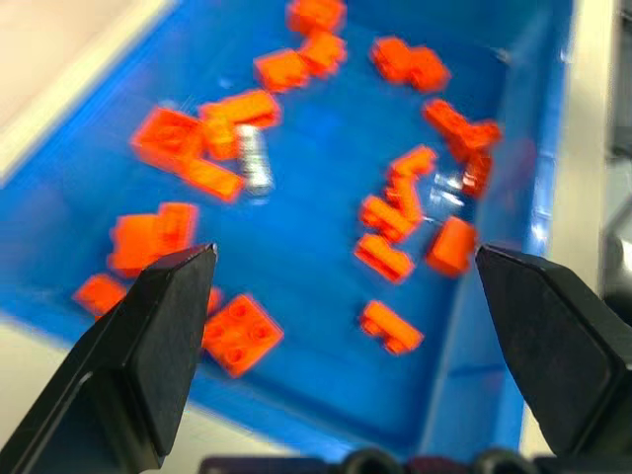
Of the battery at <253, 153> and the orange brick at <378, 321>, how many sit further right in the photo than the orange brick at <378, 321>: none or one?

none

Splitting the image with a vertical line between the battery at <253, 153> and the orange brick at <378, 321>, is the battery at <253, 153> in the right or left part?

left

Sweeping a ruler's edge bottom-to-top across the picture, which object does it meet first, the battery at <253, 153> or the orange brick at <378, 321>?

the orange brick

